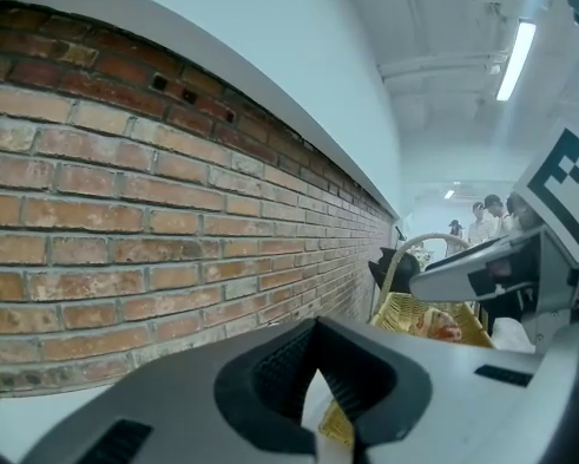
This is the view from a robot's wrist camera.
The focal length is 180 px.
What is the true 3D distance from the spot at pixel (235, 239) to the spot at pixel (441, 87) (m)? 3.061 m.
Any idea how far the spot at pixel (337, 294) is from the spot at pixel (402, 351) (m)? 1.076 m.
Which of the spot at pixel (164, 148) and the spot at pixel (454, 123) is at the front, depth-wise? The spot at pixel (164, 148).
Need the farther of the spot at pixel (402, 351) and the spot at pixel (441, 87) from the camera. The spot at pixel (441, 87).
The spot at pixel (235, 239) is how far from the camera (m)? 0.482 m.
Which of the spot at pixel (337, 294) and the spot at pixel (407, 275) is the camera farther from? The spot at pixel (337, 294).
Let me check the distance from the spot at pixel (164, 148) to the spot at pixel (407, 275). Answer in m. 1.151 m.
